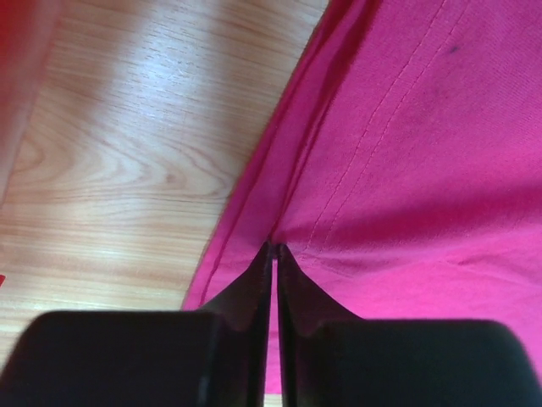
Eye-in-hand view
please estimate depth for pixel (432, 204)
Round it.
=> That's 14 centimetres.
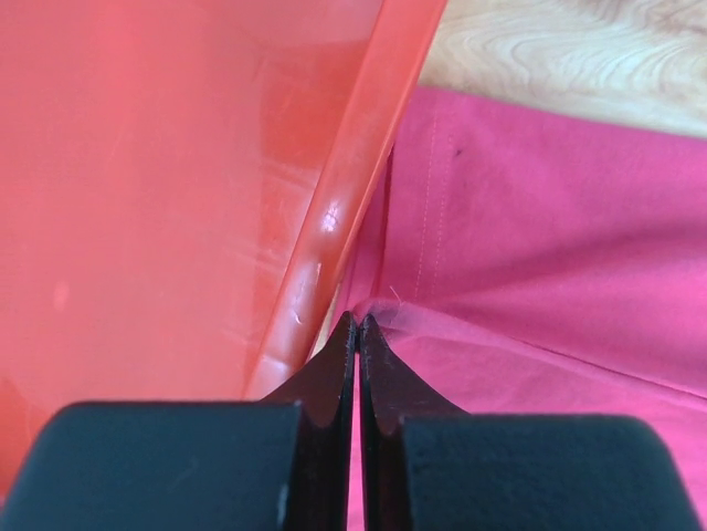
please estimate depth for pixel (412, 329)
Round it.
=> That's 19 centimetres.
